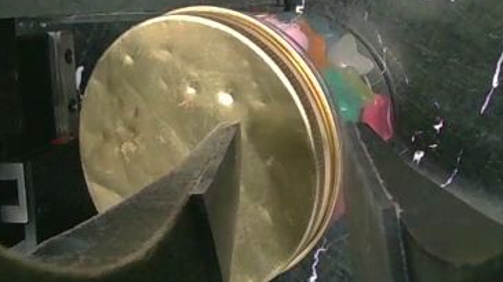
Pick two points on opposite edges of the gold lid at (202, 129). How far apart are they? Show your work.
Physical size ≈ 7.9 cm
Edges: (98, 64), (331, 210)
Size in the image = sqrt((331 - 98)^2 + (210 - 64)^2) = 275 px
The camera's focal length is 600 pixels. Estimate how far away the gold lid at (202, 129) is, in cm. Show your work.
Distance = focal length * physical size / size in the image = 600 * 7.9 / 275 = 17.2 cm
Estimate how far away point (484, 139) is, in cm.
20.1
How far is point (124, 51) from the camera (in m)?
0.17
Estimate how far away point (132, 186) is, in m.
0.17
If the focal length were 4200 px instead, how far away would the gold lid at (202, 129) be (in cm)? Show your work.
Distance = focal length * physical size / size in the image = 4200 * 7.9 / 275 = 120.7 cm
